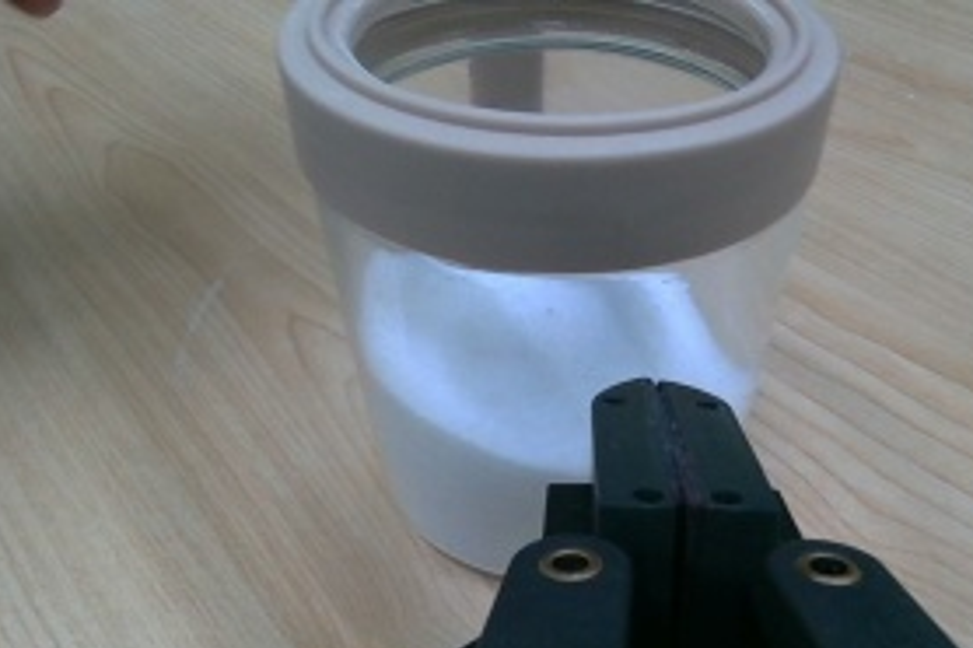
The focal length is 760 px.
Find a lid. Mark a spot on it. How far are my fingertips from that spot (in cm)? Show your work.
Where the fingertips would meet: pixel (650, 464), depth ≈ 11.2 cm
Lid: pixel (505, 183), depth ≈ 8.5 cm
Forward = object depth - fingertip depth = 8.5 - 11.2 = -2.7 cm
Right of the fingertips ≈ -1.8 cm
Down from the fingertips ≈ -3.3 cm
Straight-line distance = √(forward² + right² + down²) = √((-2.7)² + (-1.8)² + (-3.3)²) = 4.6 cm
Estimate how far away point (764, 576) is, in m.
0.073
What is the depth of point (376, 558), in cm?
15.3
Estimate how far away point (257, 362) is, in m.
0.192
